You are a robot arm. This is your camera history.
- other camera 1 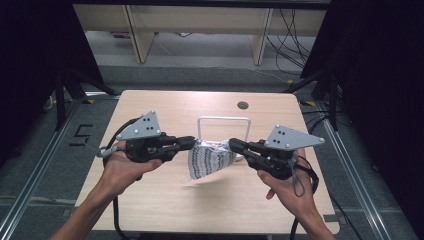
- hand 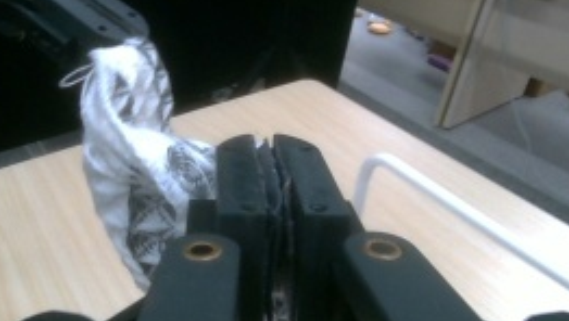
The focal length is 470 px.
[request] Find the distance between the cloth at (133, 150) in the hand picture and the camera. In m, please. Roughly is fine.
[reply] 0.10 m
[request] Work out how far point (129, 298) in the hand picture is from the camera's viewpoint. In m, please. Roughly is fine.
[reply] 0.41 m
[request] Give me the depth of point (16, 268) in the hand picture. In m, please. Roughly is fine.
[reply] 0.42 m
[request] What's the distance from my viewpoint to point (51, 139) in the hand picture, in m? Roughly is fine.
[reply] 1.40 m
